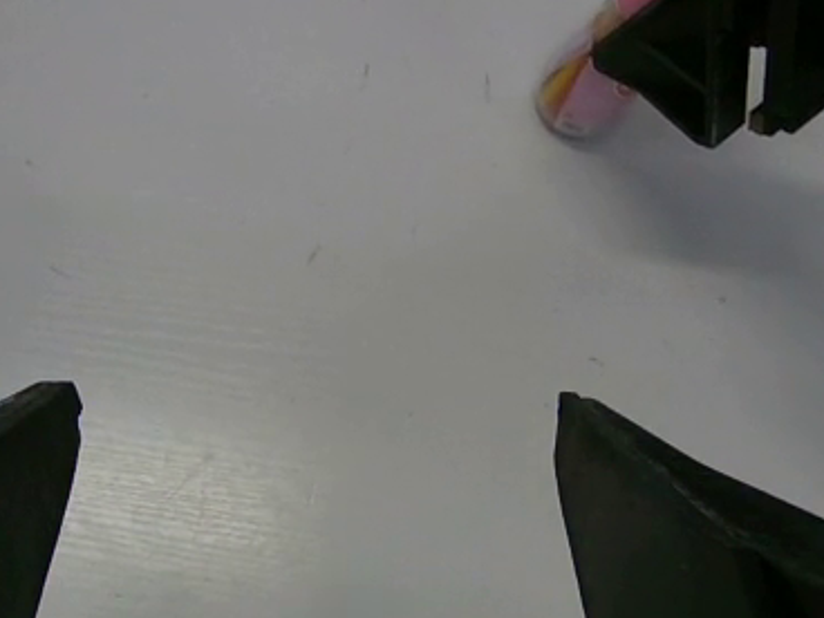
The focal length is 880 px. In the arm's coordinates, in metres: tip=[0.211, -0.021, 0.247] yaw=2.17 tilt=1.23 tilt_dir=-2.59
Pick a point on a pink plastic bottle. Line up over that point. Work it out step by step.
Pink plastic bottle: at (578, 101)
Going straight down, the gripper lands at: (251, 539)
Gap right in the image ≈ 0.147 m
Gap up in the image ≈ 0.206 m
Image right, in the arm's axes = (cos(yaw), sin(yaw)) = (cos(2.17), sin(2.17)) = (-0.564, 0.826)
Image up, in the arm's axes = (-sin(yaw), cos(yaw)) = (-0.826, -0.564)
Move = gap right × image right + gap up × image up = 0.147 × (-0.564, 0.826) + 0.206 × (-0.826, -0.564) = (-0.253, 0.005) m
New position = tip + move = (0.211, -0.021) + (-0.253, 0.005) = (-0.042, -0.016) m
Distance to move = √((-0.253)² + 0.005²) = 0.253 m
Lined up before the move (within 0.02 m)? 0.253 ≥ 0.02, so no
